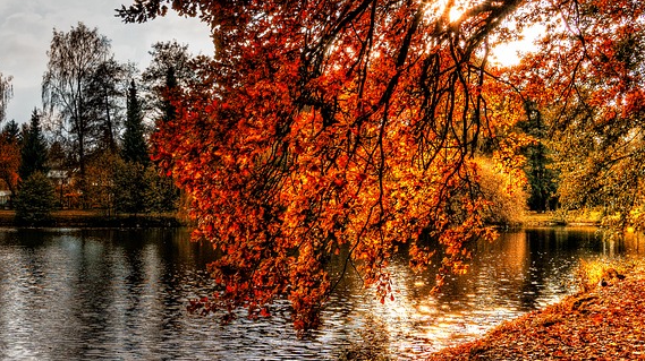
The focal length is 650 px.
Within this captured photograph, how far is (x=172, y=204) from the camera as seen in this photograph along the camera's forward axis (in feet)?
181

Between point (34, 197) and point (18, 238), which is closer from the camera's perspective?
point (18, 238)

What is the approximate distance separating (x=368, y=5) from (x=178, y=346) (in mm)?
10669

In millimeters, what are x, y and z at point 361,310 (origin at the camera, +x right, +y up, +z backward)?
(1100, -3935, -19534)

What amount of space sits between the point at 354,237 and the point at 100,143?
52511 millimetres

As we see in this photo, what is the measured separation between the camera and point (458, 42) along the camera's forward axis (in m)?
7.95

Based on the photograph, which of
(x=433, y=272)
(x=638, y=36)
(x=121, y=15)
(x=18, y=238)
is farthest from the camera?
(x=18, y=238)

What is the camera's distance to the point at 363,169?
28.5 feet

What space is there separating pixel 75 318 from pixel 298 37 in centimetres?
1407

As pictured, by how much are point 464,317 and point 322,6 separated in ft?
44.1

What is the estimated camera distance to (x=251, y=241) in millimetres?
7539

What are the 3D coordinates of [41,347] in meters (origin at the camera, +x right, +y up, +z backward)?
(-6.72, -4.00, -14.80)

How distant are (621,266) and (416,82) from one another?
1915 centimetres

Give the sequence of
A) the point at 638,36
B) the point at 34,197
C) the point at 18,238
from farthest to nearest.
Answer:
the point at 34,197, the point at 18,238, the point at 638,36

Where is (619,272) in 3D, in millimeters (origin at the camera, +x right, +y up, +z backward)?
(9052, -2843, -20682)

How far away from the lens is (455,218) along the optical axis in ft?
33.0

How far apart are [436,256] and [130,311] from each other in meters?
20.1

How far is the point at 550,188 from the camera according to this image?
6067 centimetres

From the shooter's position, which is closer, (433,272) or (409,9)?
(409,9)

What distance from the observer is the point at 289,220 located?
7915 millimetres

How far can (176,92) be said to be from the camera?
23.6 ft

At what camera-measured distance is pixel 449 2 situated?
7241 millimetres
